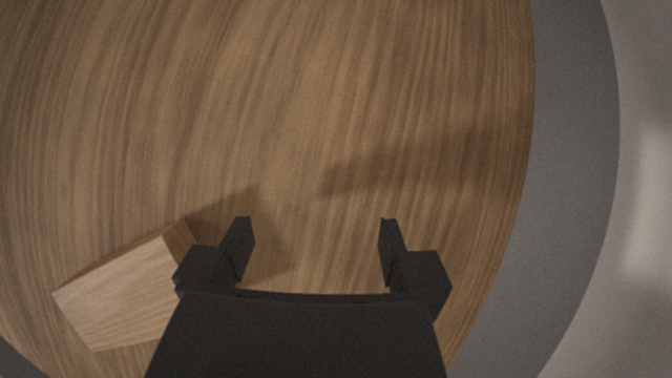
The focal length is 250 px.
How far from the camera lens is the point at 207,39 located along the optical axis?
0.120 meters

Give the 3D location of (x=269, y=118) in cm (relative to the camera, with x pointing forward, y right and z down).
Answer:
(13.8, -4.0, -4.2)

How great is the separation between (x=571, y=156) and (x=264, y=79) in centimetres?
229.6

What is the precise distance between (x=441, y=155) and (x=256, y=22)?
0.159 meters

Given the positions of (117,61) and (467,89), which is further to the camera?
(467,89)

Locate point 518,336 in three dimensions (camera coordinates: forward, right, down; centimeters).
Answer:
(152.4, 167.7, 135.8)

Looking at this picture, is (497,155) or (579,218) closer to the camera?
(497,155)

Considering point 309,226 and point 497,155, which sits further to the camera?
point 497,155

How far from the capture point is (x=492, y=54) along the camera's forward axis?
17.0 centimetres

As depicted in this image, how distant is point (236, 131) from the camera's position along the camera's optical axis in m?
0.135

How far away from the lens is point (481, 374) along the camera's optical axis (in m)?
1.485

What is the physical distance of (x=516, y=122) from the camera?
18.7 centimetres

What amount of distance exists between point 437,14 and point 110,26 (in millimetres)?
255

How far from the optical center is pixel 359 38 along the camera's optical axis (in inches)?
5.61

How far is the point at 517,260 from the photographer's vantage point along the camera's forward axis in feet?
4.155

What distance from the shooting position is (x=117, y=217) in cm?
12.1

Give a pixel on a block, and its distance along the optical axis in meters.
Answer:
(127, 291), 0.098 meters

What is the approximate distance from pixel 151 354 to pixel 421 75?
322 mm
